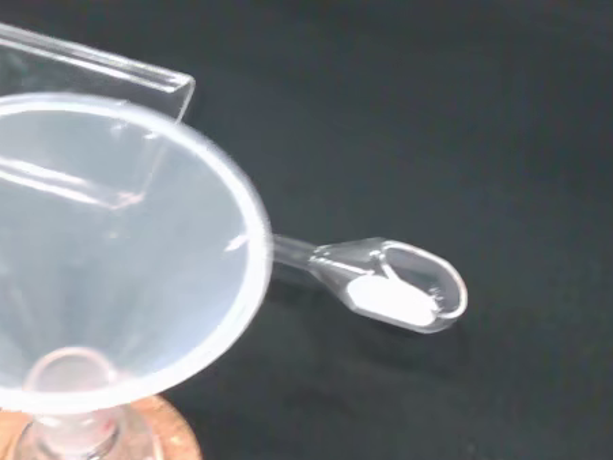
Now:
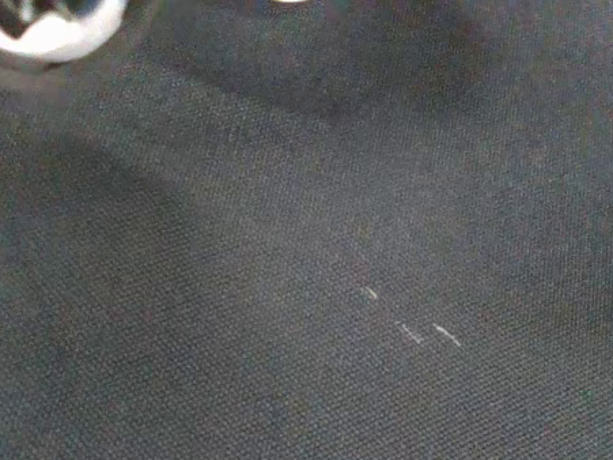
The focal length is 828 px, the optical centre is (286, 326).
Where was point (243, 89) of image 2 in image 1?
[416, 361]
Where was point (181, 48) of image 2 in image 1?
[390, 345]
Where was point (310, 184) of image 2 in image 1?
[447, 398]
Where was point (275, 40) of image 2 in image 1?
[427, 341]
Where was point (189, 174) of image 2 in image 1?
[399, 395]
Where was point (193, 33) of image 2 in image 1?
[394, 339]
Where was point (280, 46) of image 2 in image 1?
[429, 344]
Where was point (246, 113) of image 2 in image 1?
[419, 371]
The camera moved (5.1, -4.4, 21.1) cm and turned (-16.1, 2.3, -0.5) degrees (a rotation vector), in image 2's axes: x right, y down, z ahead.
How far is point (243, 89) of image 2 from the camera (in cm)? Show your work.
Same point in image 1: (416, 361)
Lens distortion: small
Corrected for the turn = (416, 361) rotated by (16.1, -2.3, 0.5) degrees = (386, 126)
Shift in x = 386 − 243 = 143 px
Pixels from centre = 386 − 286 = 100 px
Depth = (focal length × move right − pixels from centre × move ahead) / shift = (828 × 5.1 − 100 × 21.1) / 143 = (4222.8 − 2110) / 143 = 2112.8 / 143 = 14.8 cm
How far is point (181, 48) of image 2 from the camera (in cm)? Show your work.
Same point in image 1: (390, 345)
Lens distortion: small
Corrected for the turn = (390, 345) rotated by (16.1, -2.3, 0.5) degrees = (360, 109)
Shift in x = 360 − 181 = 179 px
Pixels from centre = 360 − 286 = 74 px
Depth = (focal length × move right − pixels from centre × move ahead) / shift = (828 × 5.1 − 74 × 21.1) / 179 = (4222.8 − 1561.4) / 179 = 2661.4 / 179 = 14.9 cm
